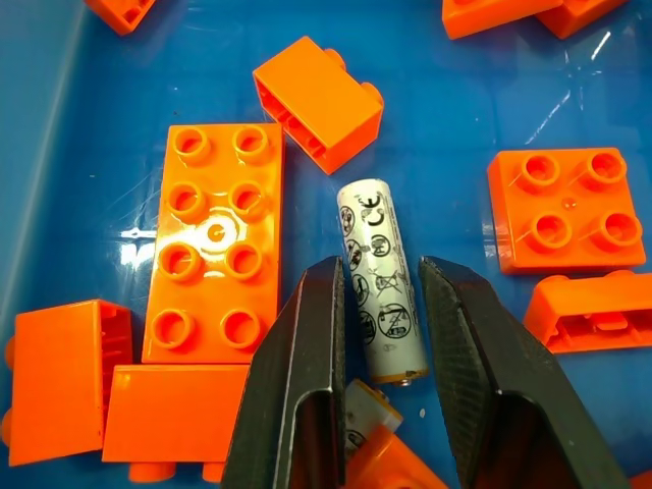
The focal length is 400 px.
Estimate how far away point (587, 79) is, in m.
0.123
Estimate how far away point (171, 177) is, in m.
0.101
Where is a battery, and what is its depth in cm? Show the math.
Location: (379, 280)
Opposite edges: (354, 288), (410, 277)
Size in pixels = √((410 − 354)² + (288 − 277)²) = 57 px
Actual size ≈ 1.4 cm
Distance from the camera = focal length × actual size / size in pixels = 400 × 1.4 / 57 = 9.8 cm
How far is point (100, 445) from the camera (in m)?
0.081
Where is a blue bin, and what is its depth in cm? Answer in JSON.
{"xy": [61, 122], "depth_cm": 11.9}
